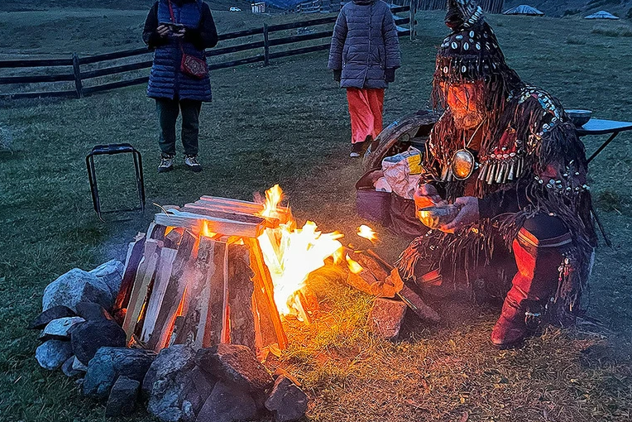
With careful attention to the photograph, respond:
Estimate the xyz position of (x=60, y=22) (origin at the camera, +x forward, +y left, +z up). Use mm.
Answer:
(33506, 15472, 11419)

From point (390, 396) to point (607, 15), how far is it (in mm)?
38402

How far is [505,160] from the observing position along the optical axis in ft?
9.89

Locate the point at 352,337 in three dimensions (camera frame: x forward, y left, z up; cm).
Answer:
(333, -23, -78)

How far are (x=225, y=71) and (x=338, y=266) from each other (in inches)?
531

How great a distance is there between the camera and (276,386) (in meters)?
2.65

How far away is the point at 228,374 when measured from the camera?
2641mm

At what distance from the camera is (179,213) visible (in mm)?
3330

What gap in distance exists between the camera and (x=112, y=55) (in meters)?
14.8

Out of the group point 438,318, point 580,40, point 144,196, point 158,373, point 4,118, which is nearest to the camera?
point 158,373

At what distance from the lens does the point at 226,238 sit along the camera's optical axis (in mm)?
3160

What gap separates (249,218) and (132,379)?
108cm

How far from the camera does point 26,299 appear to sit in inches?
153

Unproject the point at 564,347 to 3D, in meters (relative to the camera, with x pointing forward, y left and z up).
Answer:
(2.96, -1.37, -0.76)

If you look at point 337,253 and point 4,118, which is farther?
point 4,118

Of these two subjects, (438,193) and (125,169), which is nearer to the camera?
(438,193)

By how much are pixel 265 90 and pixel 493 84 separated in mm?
10409

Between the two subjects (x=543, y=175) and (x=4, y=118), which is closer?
(x=543, y=175)

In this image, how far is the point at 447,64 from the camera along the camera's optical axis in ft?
9.75

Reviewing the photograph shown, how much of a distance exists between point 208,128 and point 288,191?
3.87 metres

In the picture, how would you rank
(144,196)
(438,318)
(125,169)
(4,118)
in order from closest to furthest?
(438,318) < (144,196) < (125,169) < (4,118)

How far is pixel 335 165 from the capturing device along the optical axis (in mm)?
7034

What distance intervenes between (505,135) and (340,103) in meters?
8.06
